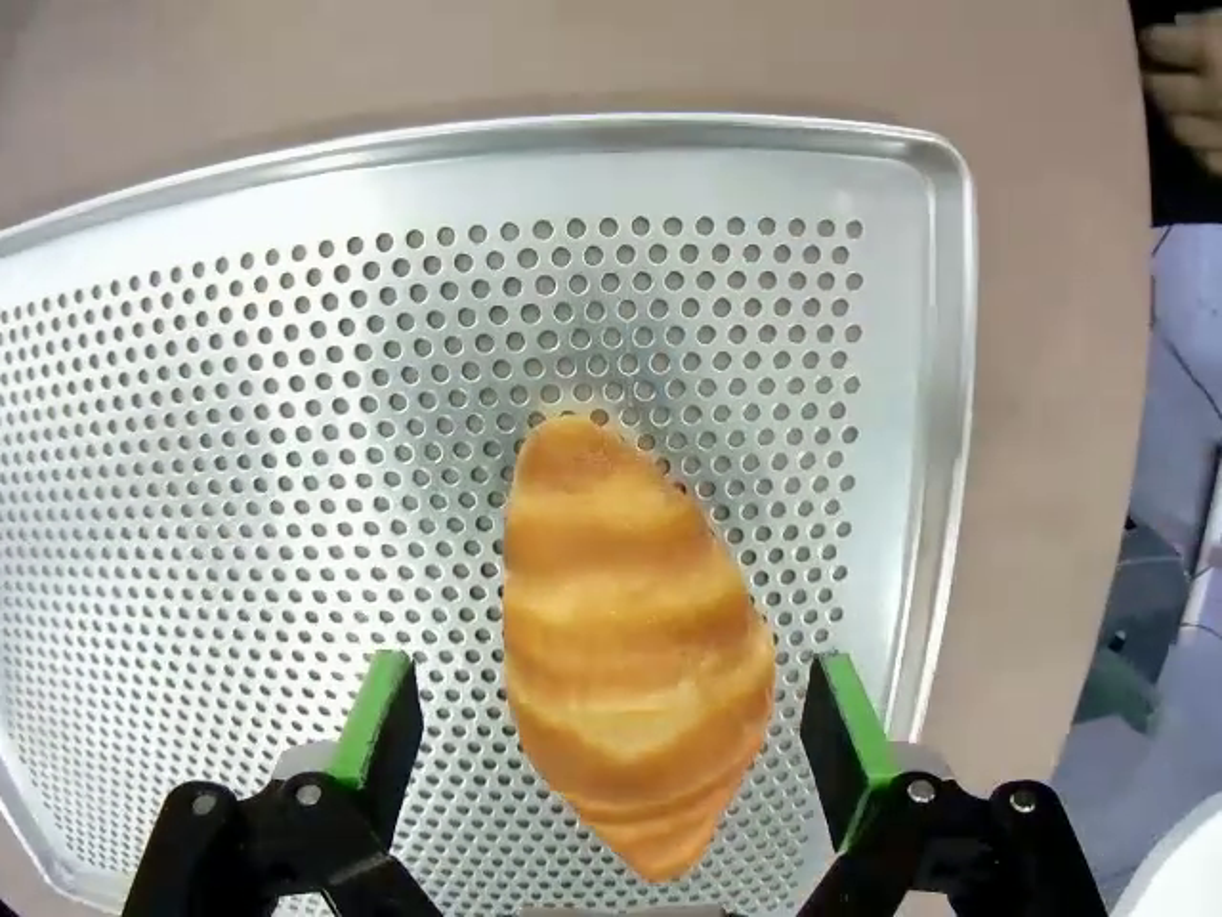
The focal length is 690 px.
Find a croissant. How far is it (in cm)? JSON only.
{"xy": [638, 644], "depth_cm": 14.9}
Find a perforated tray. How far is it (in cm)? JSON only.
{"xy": [281, 363], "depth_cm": 17.4}
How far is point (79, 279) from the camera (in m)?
0.160
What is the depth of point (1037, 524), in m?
0.196
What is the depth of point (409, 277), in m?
0.167
